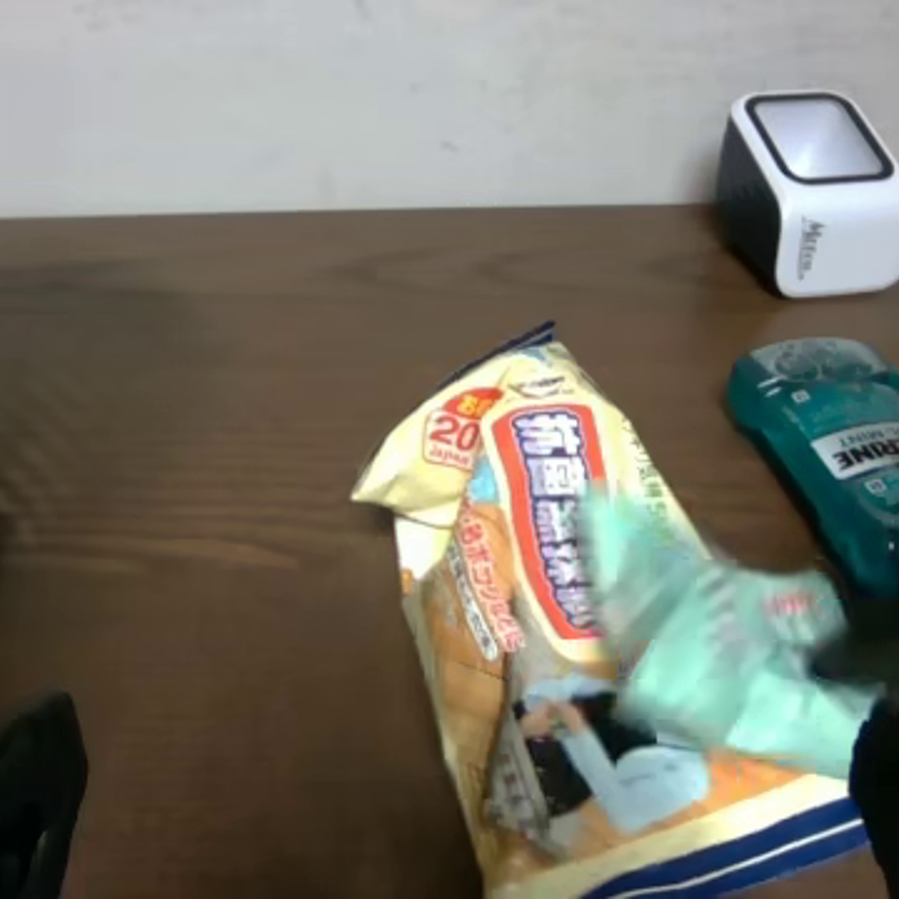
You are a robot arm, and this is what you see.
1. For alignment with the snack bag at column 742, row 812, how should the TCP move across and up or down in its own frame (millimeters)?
Move the gripper 74mm right and 104mm down.
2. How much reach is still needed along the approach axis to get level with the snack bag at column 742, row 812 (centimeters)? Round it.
Still 8cm.
